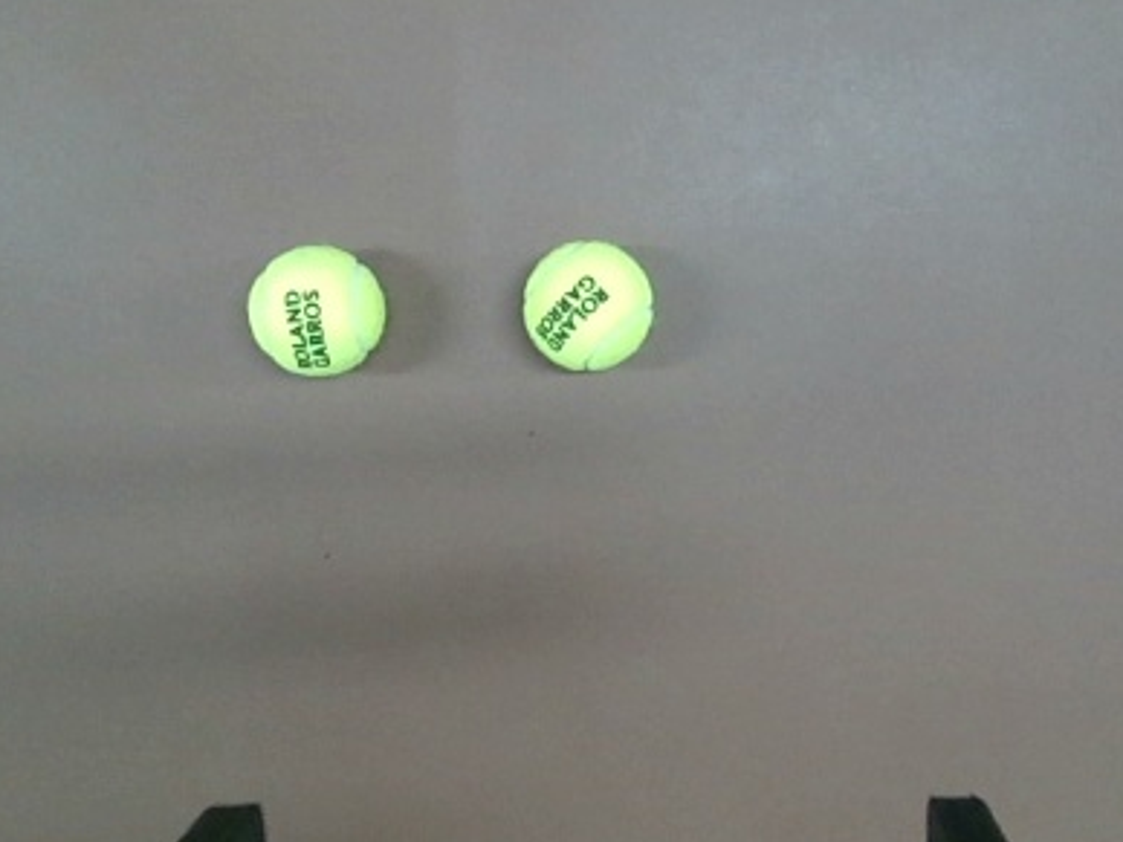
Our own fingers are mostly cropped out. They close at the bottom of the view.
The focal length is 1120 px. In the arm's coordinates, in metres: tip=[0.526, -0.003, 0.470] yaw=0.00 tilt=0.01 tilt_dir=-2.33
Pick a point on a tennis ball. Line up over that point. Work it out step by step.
Tennis ball: pixel (586, 293)
Where the gripper would land: (651, 414)
Error right in the picture: about -0.030 m
Error up in the picture: about 0.069 m
Picture right, in the arm's axes = (cos(yaw), sin(yaw)) = (cos(0.00), sin(0.00)) = (1.000, 0.000)
Picture up, in the arm's axes = (-sin(yaw), cos(yaw)) = (0.000, 1.000)
Move = error right * picture right + error up * picture up = -0.030 * (1.000, 0.000) + 0.069 * (0.000, 1.000) = (-0.030, 0.069) m
New position = tip + move = (0.526, -0.003) + (-0.030, 0.069) = (0.496, 0.066) m
Distance to move = sqrt((-0.030)^2 + 0.069^2) = 0.075 m
Already lined up (within 0.02 m)? 0.075 >= 0.02, so no
